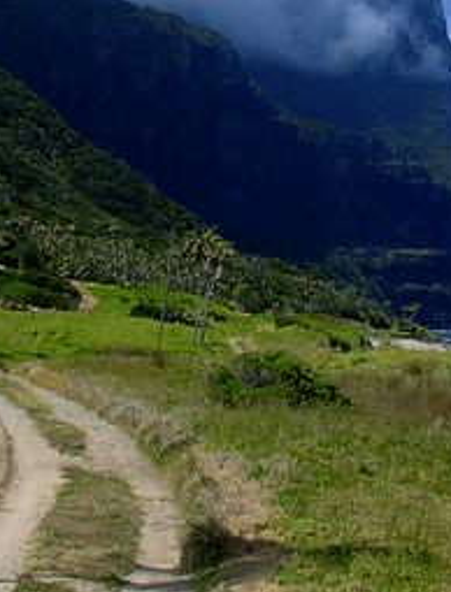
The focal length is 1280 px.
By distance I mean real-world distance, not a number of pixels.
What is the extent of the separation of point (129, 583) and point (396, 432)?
14056mm

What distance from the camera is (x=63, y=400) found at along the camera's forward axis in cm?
4631

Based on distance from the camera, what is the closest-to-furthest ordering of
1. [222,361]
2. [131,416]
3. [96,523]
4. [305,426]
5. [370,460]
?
[96,523] → [370,460] → [305,426] → [131,416] → [222,361]

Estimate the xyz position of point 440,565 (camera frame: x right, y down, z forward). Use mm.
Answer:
(2748, 3436, 16991)

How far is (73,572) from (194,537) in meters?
2.18

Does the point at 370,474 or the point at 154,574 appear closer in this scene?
the point at 154,574

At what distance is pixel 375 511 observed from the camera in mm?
20740

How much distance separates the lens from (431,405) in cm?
3878

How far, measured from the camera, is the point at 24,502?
79.7 ft

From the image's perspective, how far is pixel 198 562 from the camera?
1928 centimetres

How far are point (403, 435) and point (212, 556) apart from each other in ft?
40.4

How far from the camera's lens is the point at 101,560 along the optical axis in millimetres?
19289

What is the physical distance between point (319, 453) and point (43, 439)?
32.5ft

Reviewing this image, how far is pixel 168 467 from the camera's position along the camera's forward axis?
1144 inches

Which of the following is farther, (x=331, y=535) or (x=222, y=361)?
(x=222, y=361)

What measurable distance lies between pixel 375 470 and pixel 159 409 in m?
13.6

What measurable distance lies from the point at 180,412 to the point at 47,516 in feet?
44.3

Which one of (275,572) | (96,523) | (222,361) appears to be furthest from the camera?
(222,361)

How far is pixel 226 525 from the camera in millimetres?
20654

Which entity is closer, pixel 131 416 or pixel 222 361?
pixel 131 416

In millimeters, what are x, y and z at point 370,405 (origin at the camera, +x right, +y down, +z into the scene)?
(4195, 3137, 37847)

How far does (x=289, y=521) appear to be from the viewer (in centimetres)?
2029

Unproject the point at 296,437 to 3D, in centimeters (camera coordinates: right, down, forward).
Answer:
(160, 320, 2966)
